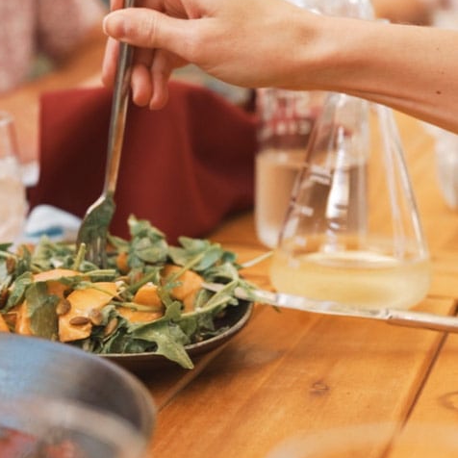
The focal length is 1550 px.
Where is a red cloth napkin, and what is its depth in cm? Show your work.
Position in the image: (154, 158)
Edges: (40, 150), (252, 167)
Span in the image = sqrt((252 - 40)^2 + (167 - 150)^2) = 213 px
Real span: about 15.6 cm
Distance = focal length * real span / span in the image = 1550 * 15.6 / 213 = 113.5 cm
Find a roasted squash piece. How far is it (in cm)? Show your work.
Position in the image: (84, 310)
Edges: (59, 340), (108, 282)
Span in the image = sqrt((108 - 59)^2 + (340 - 282)^2) = 76 px
Real span: about 3.9 cm
Distance = focal length * real span / span in the image = 1550 * 3.9 / 76 = 79.5 cm
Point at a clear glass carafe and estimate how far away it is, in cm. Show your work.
Position in the image: (353, 215)
Edges: (351, 97), (355, 303)
Span in the image = sqrt((355 - 351)^2 + (303 - 97)^2) = 206 px
Real span: about 12.5 cm
Distance = focal length * real span / span in the image = 1550 * 12.5 / 206 = 94.1 cm
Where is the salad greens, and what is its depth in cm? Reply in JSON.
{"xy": [66, 293], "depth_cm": 81.9}
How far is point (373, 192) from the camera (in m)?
0.940
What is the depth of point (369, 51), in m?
0.914
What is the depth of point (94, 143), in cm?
114.0
